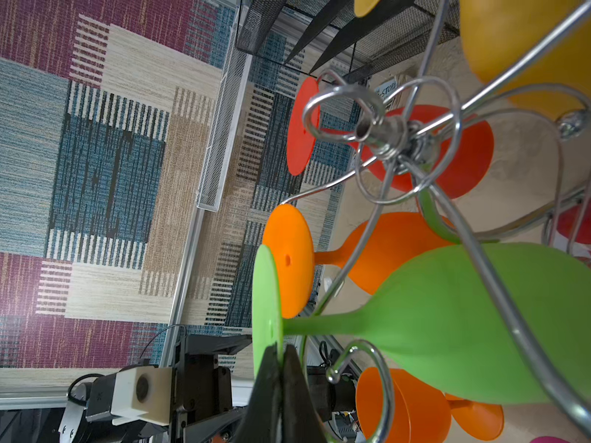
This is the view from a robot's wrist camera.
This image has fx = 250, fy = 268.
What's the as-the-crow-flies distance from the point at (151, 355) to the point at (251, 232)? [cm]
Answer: 44.6 centimetres
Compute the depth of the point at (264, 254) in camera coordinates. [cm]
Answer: 11.2 centimetres
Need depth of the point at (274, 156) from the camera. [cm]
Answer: 74.3 centimetres
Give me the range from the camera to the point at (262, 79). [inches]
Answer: 27.2 inches
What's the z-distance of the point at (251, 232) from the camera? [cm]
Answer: 75.8 centimetres
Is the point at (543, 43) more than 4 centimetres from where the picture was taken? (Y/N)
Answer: Y
